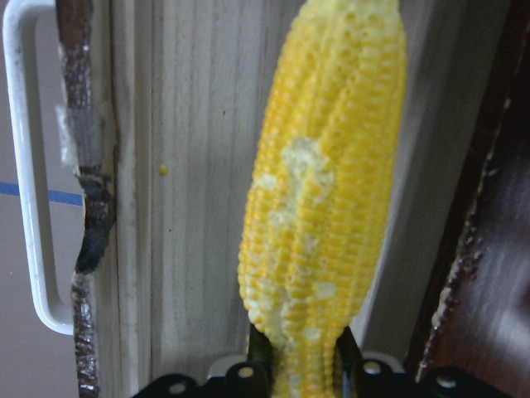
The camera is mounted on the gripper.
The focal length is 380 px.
What's the sideways correction so the jaws line up with the white handle at (21,14), in cm?
left by 11.1 cm
How far does the hand need to go straight ahead to be even with the white handle at (21,14), in cm?
approximately 0.6 cm
